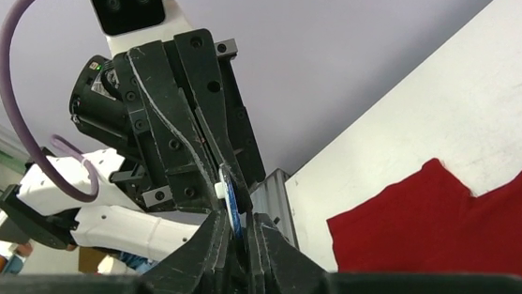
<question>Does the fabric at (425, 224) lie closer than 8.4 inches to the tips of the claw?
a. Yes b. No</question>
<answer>b</answer>
